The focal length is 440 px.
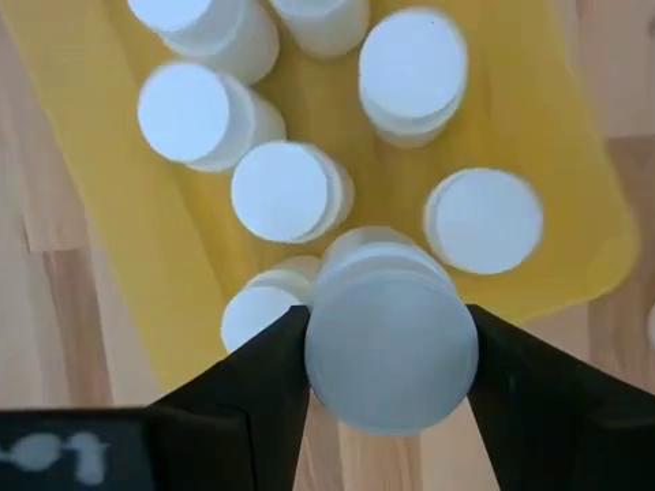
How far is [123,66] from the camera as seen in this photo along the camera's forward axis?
9.45 inches

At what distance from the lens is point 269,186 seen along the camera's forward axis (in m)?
0.159

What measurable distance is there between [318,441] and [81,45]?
229 millimetres

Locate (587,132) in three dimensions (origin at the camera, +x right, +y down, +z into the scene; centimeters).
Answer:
(9.2, -4.0, 15.2)

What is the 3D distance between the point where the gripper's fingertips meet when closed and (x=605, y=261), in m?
0.094

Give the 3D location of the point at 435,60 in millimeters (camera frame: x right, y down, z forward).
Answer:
(36, -62, 146)

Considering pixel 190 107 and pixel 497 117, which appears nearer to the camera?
pixel 190 107

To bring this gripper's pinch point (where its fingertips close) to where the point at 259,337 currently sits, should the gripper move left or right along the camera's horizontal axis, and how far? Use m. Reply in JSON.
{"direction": "left", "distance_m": 0.029}

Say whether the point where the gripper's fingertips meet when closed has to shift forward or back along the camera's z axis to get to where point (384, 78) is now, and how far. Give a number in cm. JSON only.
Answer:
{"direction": "forward", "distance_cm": 4.1}

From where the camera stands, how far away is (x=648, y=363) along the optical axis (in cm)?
21.0

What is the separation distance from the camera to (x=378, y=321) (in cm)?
8.8

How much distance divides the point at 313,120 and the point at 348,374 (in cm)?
16.4

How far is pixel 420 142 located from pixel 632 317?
13.7 centimetres

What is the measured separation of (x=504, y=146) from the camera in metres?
0.212

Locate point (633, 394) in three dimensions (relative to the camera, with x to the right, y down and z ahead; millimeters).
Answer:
(44, 21, 60)

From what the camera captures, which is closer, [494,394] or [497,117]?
[494,394]

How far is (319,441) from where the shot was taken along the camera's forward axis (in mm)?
242

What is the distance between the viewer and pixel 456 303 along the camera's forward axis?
0.285 feet

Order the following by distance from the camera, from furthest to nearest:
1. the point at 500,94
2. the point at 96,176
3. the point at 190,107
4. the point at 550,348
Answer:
the point at 500,94 > the point at 96,176 > the point at 190,107 > the point at 550,348

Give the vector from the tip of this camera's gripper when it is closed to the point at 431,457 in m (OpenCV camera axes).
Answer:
(0.040, 0.094, 0.124)

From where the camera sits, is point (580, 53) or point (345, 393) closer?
point (345, 393)

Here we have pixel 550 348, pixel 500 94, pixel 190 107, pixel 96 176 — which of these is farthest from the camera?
pixel 500 94

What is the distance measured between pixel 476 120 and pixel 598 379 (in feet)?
0.565

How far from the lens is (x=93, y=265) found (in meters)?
0.255

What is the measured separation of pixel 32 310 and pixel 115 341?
0.180 ft

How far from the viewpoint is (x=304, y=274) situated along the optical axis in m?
0.177

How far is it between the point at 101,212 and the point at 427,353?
15.1cm
